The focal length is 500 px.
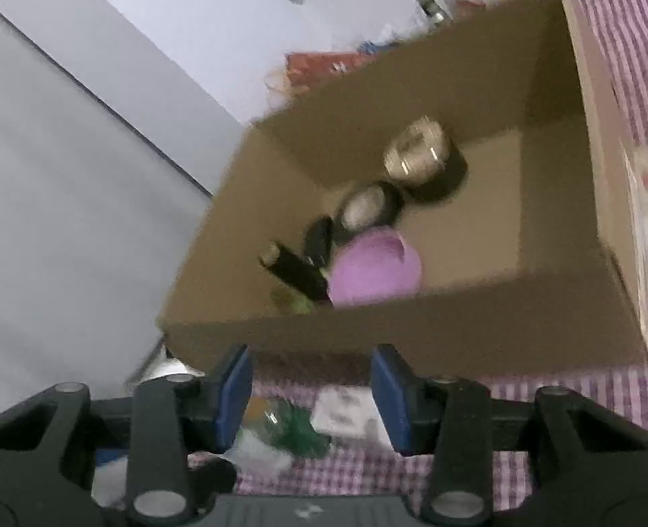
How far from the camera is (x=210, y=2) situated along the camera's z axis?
118.4cm

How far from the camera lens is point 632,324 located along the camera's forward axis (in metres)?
0.204

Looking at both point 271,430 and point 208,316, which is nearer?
point 271,430

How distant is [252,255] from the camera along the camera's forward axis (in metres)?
0.479

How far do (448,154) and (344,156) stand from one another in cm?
12.1

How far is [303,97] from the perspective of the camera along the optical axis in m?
0.441

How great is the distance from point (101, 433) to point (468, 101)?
377 millimetres

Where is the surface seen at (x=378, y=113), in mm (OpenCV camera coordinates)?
(48, -130, 427)

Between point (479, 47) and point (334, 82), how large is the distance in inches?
5.16

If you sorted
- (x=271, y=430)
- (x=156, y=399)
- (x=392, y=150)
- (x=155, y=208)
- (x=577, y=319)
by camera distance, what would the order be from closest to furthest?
(x=156, y=399) → (x=577, y=319) → (x=271, y=430) → (x=392, y=150) → (x=155, y=208)

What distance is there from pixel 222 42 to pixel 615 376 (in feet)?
4.100

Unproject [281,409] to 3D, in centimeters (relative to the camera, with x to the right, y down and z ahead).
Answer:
(-2.8, 9.6, 32.5)

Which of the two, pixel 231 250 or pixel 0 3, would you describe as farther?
pixel 0 3

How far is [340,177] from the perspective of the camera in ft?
1.681

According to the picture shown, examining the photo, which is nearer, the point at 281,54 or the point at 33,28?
the point at 33,28

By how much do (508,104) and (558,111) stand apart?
4.2cm

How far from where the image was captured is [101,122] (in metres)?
1.242

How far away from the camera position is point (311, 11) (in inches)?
52.86

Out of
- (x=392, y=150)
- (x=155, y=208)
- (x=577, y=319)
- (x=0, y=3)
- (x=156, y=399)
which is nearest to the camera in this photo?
(x=156, y=399)

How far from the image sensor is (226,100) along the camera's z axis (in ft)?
3.974

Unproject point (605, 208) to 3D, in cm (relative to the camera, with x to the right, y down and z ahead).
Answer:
(11.7, -2.2, 18.7)

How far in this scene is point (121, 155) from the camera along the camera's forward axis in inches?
50.54

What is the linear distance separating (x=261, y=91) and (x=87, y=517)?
4.738 feet
